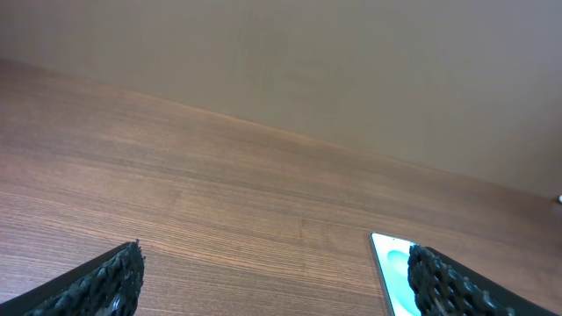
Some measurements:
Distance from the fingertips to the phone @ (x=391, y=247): 333 mm.
